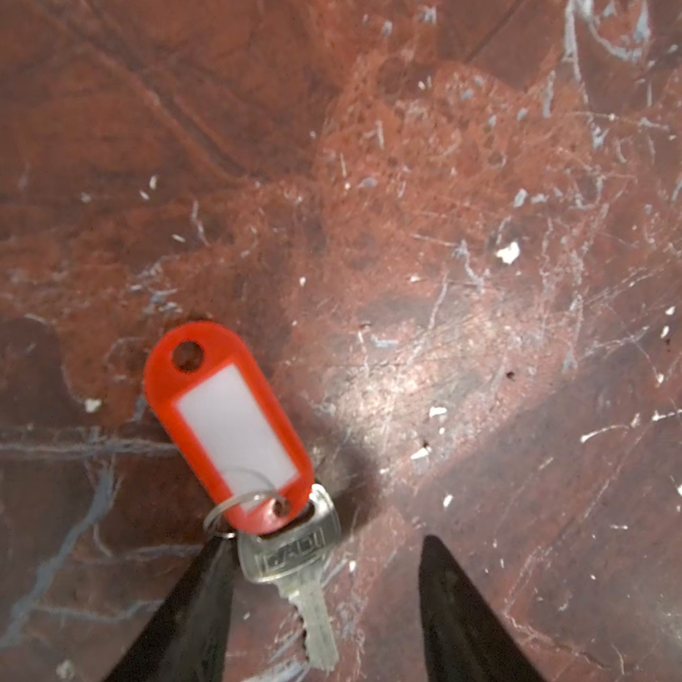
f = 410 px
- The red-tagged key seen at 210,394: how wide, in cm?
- 2.2 cm
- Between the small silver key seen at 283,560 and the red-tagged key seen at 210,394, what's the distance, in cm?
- 4.4 cm
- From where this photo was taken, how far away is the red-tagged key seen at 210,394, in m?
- 0.084 m
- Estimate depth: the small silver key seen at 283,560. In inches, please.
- 3.9 in
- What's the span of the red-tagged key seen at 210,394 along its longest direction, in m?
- 0.048 m
